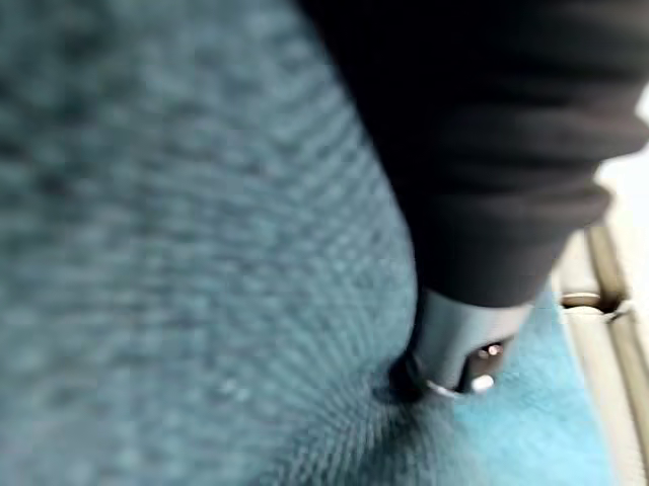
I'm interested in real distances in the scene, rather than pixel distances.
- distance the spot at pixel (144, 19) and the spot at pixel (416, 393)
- 0.089 metres
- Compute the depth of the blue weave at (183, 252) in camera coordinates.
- 0.070 metres
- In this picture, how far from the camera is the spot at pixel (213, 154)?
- 0.072 metres
